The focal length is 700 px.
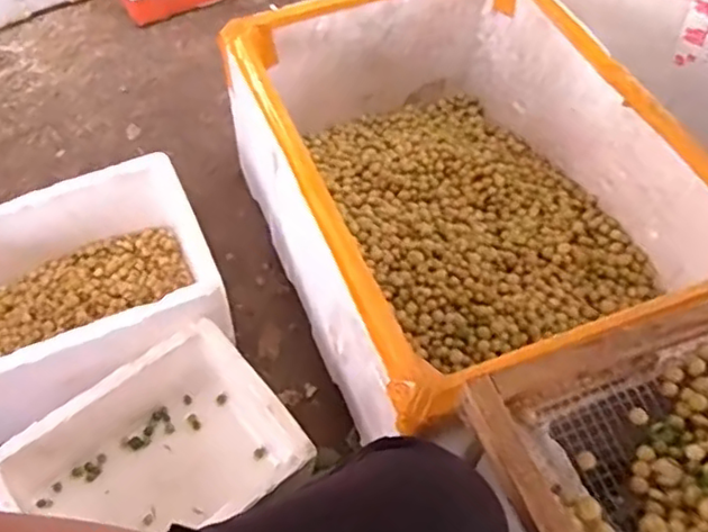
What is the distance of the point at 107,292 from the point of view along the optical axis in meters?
0.91

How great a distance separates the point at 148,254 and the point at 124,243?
0.04m

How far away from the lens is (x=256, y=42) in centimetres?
88.8

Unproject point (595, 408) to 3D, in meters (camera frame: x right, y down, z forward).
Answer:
(0.197, 0.117, 0.597)

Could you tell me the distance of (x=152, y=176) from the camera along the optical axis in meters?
0.92

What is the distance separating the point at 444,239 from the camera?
87.7cm

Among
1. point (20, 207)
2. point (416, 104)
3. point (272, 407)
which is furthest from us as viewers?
point (416, 104)

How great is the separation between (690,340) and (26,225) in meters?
0.77

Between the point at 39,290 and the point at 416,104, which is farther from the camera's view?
the point at 416,104

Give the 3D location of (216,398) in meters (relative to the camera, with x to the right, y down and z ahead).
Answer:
(-0.177, 0.170, 0.890)

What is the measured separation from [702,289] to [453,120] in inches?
20.57

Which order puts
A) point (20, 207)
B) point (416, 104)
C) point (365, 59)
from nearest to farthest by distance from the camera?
point (20, 207)
point (365, 59)
point (416, 104)

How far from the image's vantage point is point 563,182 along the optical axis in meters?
0.98

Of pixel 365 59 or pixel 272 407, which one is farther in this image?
pixel 365 59

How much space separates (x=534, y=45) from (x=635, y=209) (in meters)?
0.26

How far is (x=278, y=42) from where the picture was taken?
2.971 feet

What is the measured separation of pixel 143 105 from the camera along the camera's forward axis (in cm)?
115.9

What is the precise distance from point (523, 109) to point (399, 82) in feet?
0.62

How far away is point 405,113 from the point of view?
1.11 m

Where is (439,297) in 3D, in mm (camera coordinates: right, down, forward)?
(97, 35, 812)

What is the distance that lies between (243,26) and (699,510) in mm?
697

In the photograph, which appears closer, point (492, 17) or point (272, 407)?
point (272, 407)

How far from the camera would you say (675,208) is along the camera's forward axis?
826mm
